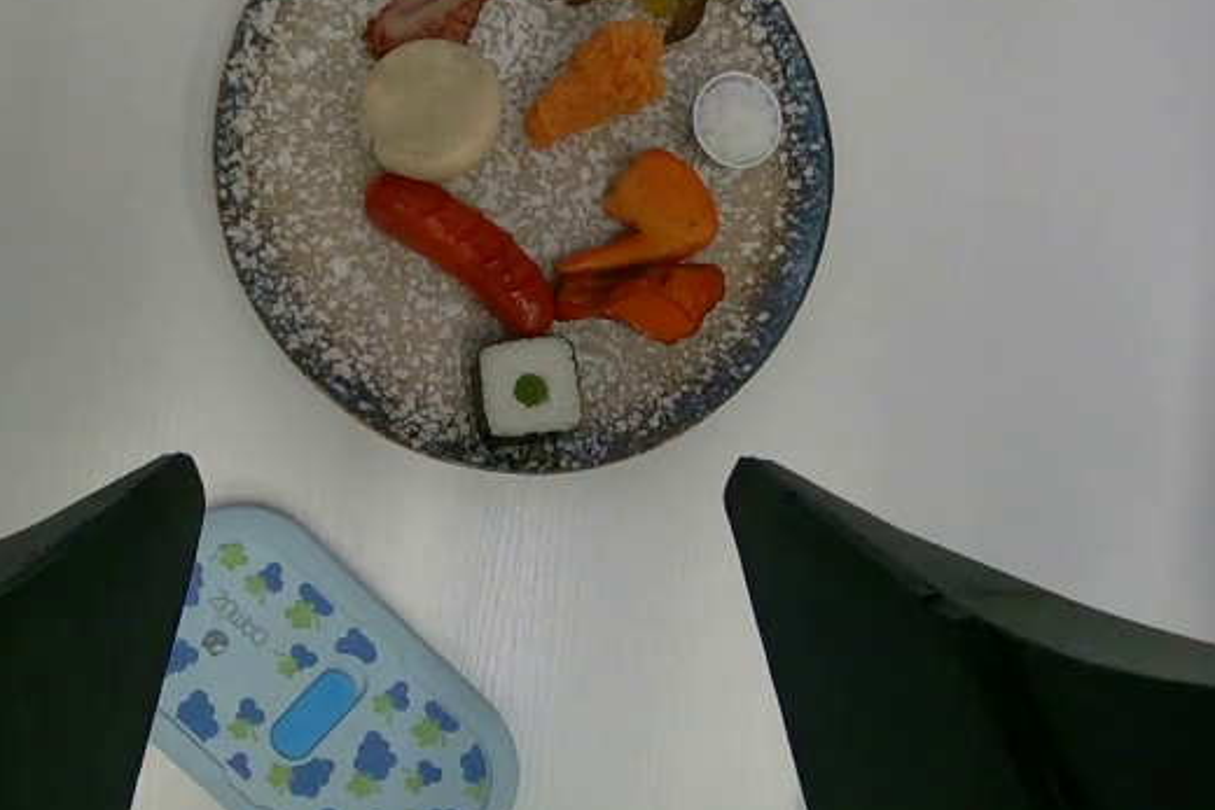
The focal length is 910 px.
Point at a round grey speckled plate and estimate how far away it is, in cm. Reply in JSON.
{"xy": [307, 253], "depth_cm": 38.3}
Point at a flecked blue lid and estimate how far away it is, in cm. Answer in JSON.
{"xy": [335, 708], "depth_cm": 37.7}
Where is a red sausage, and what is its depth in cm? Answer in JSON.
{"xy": [459, 253], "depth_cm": 37.1}
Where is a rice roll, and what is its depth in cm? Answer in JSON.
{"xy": [531, 388], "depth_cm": 37.3}
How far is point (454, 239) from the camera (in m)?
0.369
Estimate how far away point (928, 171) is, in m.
0.443
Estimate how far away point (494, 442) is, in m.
0.384
